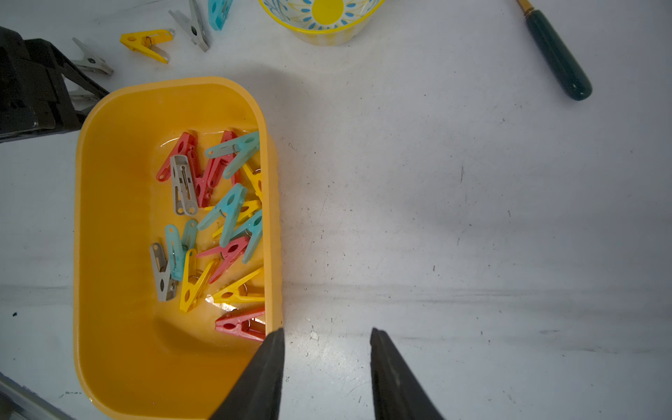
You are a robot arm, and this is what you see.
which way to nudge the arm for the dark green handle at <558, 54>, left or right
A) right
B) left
A

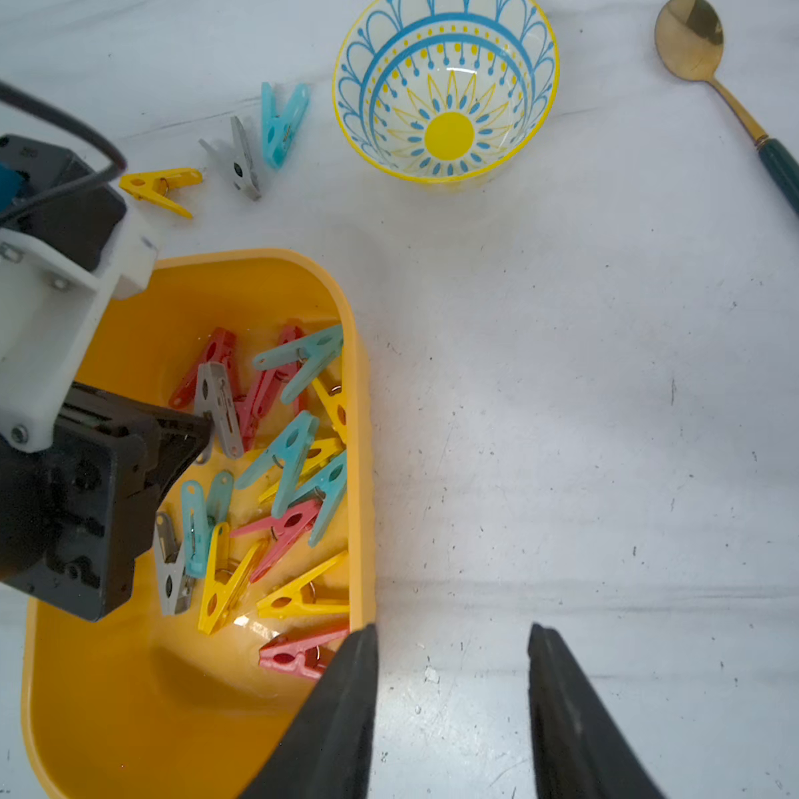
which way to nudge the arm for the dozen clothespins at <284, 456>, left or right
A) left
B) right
A

